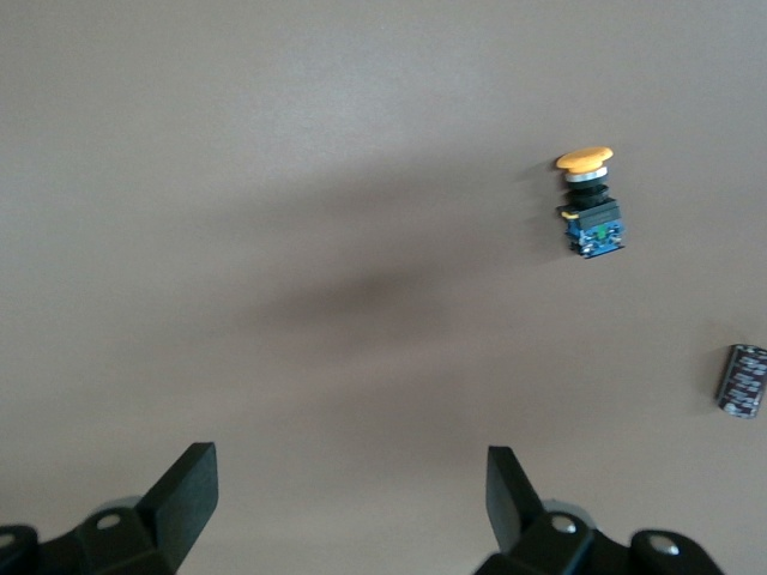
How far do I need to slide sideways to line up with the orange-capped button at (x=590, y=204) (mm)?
Right: 169 mm.

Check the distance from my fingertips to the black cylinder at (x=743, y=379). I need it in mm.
415 mm.

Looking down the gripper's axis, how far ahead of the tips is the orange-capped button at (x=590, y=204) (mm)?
202 mm.

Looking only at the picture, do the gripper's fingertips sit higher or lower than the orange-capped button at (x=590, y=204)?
Lower.

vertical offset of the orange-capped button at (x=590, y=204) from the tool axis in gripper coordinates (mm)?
Up: 102 mm.

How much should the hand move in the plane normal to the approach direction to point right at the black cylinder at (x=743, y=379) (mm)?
Right: 334 mm, down: 50 mm.

